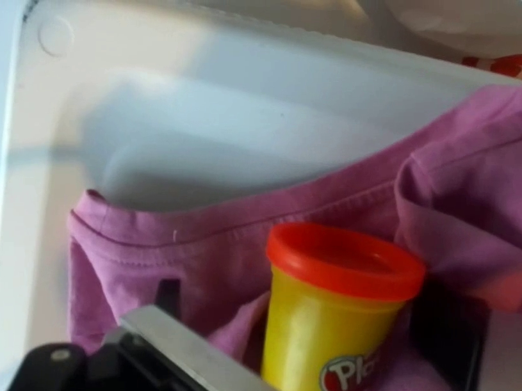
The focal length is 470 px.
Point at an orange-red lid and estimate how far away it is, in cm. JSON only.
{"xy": [341, 260], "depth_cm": 14.4}
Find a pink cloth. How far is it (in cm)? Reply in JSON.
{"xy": [497, 205], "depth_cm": 14.6}
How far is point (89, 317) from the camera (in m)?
0.197
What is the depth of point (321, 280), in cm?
13.2
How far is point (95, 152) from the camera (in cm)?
18.8
